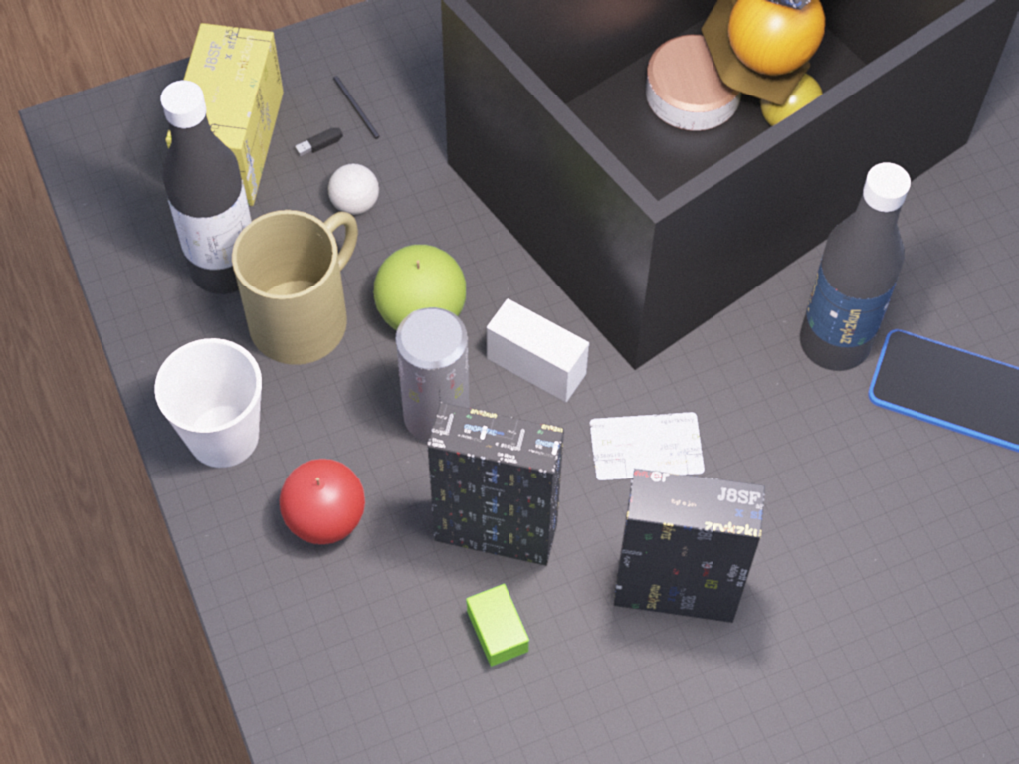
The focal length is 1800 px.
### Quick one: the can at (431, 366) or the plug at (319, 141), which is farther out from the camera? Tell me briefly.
Looks like the plug.

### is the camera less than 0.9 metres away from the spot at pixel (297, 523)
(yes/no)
No.

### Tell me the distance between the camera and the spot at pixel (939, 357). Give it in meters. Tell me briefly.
Somewhere near 1.48 metres.

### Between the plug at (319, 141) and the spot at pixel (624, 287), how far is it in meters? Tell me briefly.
Roughly 0.34 metres.

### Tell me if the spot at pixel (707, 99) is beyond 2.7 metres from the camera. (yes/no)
No.

